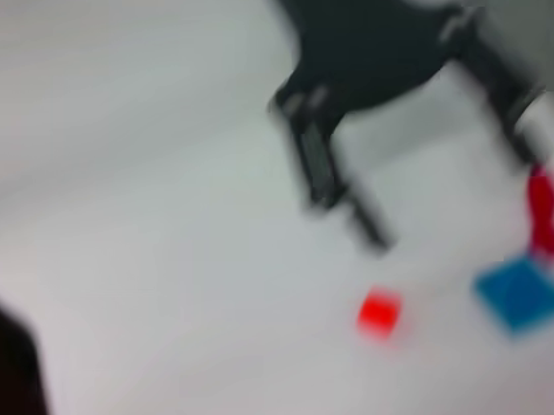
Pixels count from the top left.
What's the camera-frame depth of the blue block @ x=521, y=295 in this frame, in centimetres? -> Around 37.3 centimetres.
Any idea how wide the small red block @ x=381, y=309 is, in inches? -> Just about 0.7 inches.
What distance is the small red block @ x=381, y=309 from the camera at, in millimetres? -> 386 millimetres from the camera.
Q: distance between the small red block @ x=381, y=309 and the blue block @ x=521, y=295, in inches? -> ~2.5 inches
